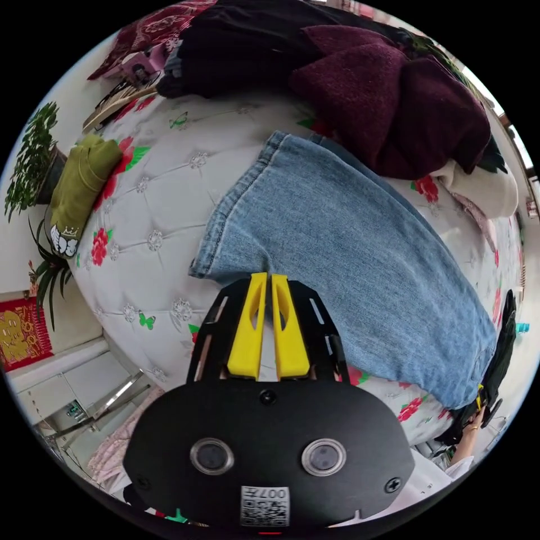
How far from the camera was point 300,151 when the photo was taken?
0.18m

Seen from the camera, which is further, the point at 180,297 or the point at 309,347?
the point at 180,297

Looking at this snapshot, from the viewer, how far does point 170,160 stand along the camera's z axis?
0.19 meters

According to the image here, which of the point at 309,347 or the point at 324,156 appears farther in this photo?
the point at 324,156

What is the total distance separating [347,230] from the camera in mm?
182

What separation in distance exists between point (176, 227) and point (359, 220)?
0.25 m

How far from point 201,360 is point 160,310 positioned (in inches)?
7.42

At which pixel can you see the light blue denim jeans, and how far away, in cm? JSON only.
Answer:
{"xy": [343, 253], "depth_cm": 18.2}

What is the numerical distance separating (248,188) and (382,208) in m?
0.19

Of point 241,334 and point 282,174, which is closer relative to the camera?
point 241,334

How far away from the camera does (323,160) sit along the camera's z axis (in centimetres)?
17.5

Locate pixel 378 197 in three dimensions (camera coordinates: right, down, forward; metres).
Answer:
(0.148, -0.106, 0.177)

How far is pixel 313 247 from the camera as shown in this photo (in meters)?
0.18

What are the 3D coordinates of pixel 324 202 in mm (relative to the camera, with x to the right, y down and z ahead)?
(66, -90, 183)

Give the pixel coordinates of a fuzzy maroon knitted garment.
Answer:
(394,95)

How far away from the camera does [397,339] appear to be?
0.569ft

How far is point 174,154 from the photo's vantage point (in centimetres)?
19.0

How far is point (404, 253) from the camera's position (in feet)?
0.58

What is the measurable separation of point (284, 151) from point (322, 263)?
0.16 meters
